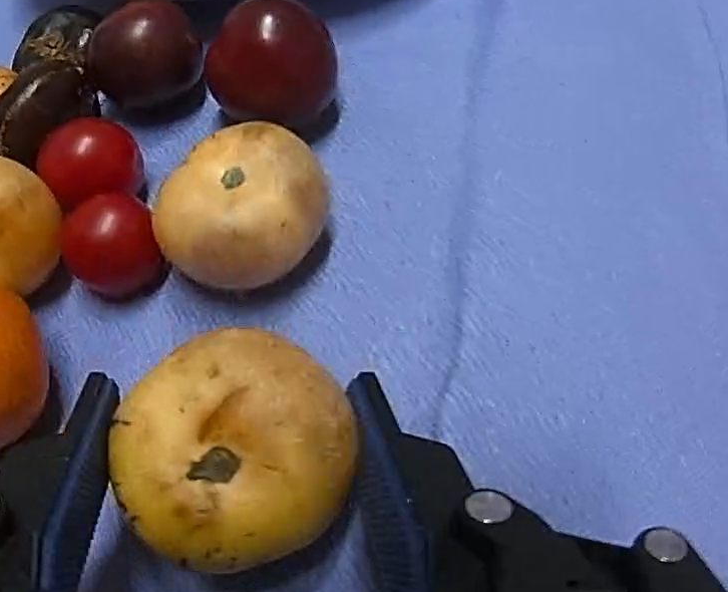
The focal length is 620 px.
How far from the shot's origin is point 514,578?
0.071m

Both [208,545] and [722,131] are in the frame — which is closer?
[208,545]

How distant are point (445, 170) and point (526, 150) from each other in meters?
0.026

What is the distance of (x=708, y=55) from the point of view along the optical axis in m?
0.190

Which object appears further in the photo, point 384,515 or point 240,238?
point 240,238

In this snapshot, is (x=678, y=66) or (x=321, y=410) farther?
(x=678, y=66)

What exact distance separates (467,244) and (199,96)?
0.106 meters

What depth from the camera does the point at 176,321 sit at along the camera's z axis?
15.8 cm

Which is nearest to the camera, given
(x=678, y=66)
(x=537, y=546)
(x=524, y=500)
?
(x=537, y=546)

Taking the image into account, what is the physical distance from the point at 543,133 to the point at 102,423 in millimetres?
147

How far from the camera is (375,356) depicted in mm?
150

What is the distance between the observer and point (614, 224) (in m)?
0.162

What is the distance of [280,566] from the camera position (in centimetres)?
12.6

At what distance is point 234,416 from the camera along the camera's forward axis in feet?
0.325

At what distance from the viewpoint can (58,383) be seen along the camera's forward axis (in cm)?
15.1

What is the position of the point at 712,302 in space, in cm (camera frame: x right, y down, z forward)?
(9.5, 0.4, 14.8)

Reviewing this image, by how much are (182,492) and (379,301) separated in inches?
3.03

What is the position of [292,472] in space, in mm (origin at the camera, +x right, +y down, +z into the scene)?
(-11, 29, 99)

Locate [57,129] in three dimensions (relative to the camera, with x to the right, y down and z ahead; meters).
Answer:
(-0.089, -0.049, 0.160)

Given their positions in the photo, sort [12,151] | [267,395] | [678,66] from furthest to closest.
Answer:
1. [678,66]
2. [12,151]
3. [267,395]

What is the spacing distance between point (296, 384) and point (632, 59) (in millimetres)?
168

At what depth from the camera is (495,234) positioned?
6.45 inches

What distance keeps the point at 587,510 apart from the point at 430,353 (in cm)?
5.4
